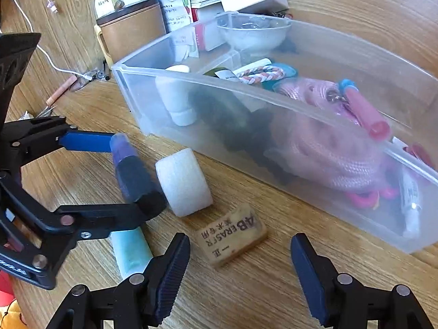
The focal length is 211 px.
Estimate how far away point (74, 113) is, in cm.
23.5
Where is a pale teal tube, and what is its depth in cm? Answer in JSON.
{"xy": [130, 252], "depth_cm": 11.1}
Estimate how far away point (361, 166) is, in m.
0.084
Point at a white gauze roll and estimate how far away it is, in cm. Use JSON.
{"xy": [185, 183], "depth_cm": 11.4}
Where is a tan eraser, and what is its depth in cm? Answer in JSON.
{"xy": [232, 234], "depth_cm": 11.9}
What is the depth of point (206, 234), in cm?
11.9
